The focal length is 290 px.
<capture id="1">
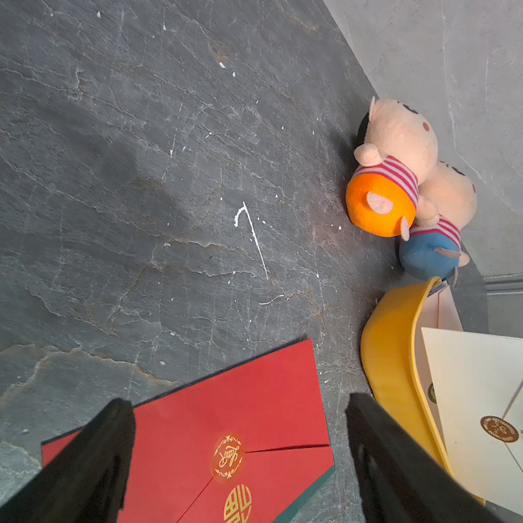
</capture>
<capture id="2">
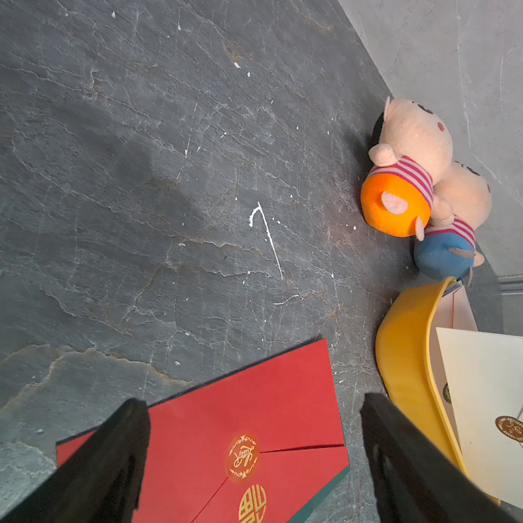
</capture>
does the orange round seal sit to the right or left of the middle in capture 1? right
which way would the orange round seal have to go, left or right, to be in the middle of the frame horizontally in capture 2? left
